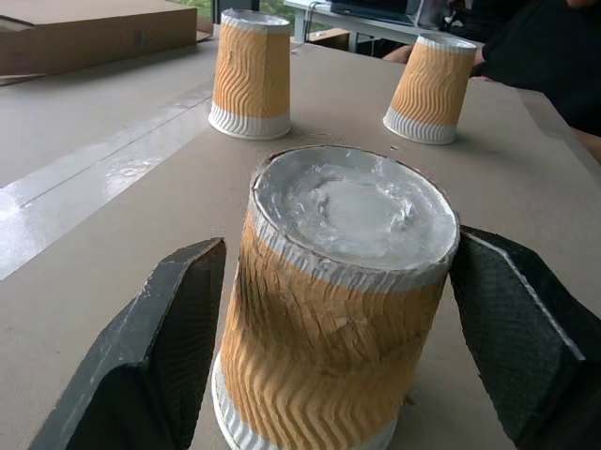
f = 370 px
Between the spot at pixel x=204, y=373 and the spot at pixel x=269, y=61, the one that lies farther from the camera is the spot at pixel x=269, y=61.
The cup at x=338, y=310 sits 75 mm from the camera.
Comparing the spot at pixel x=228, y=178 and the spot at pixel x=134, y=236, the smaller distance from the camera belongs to the spot at pixel x=134, y=236.
